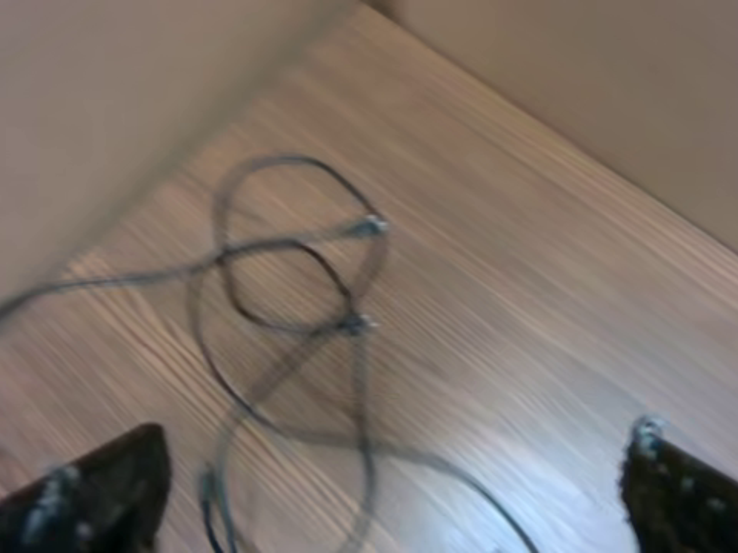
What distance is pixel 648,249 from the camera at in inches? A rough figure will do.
17in
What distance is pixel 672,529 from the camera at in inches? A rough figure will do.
3in
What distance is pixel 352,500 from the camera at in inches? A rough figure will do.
16in
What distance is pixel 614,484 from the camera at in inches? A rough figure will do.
15in
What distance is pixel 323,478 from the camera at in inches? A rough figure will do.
16in
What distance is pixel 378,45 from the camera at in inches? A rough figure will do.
21in
